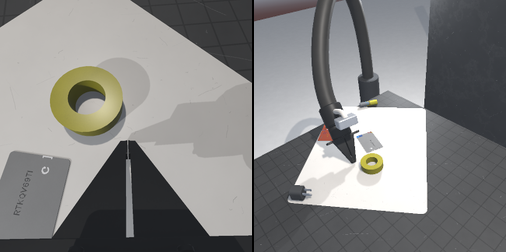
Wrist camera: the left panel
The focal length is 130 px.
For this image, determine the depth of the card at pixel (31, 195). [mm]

107 mm.

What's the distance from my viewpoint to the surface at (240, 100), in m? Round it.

0.14 m.

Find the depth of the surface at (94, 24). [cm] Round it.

16 cm.

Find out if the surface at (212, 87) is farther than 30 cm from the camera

No.

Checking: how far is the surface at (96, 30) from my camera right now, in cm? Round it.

15 cm.

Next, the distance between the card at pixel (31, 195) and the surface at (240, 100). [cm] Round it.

22 cm.

